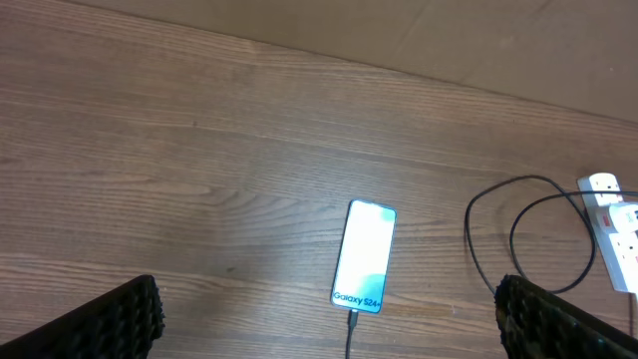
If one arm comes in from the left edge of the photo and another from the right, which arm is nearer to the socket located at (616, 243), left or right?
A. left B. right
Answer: B
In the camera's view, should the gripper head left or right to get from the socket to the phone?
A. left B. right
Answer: A
